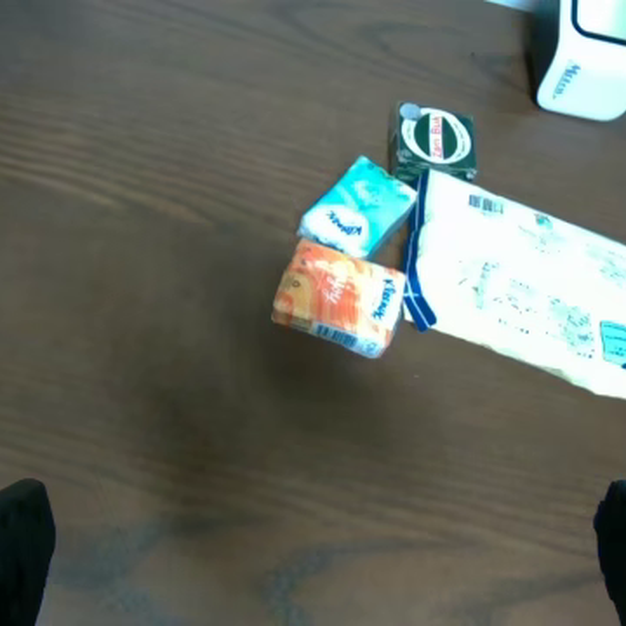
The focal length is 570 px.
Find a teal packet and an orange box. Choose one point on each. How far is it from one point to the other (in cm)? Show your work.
Teal packet: at (360, 211), depth: about 37.3 cm
Orange box: at (338, 301), depth: about 34.4 cm
Difference in the image plane: about 6.2 cm
Depth difference = 37.3 - 34.4 = 2.9 cm
Total distance = sqrt(difference in the image plane^2 + depth difference^2) = sqrt(6.2^2 + 2.9^2) = 6.8 cm
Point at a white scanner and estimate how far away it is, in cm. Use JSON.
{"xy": [592, 33], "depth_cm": 46.5}
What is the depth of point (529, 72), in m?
0.530
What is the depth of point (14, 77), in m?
0.411
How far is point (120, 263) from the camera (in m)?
0.359
